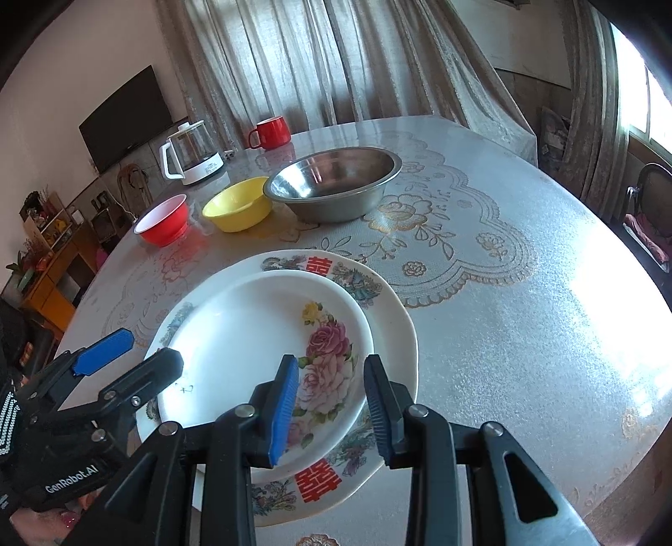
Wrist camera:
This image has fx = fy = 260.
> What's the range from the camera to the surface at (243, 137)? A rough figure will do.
About 158 cm.
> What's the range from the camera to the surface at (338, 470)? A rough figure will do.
About 10 cm.
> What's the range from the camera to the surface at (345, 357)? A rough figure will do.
About 16 cm.
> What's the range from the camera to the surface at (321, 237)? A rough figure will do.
About 29 cm.
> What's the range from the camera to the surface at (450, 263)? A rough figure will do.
About 22 cm.
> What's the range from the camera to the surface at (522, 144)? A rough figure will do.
About 122 cm.
